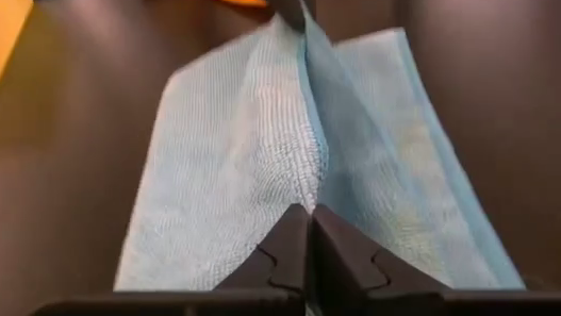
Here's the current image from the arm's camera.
Input: Depth to the point at (x=350, y=153), please.
Output: 16.8 cm.
Input: So how far away from us is the point at (x=546, y=68) in this picture?
Output: 19.4 cm.
Input: What's the straight distance from the point at (x=546, y=68) over to the ridge at (x=306, y=105)?
Output: 15.0 cm.
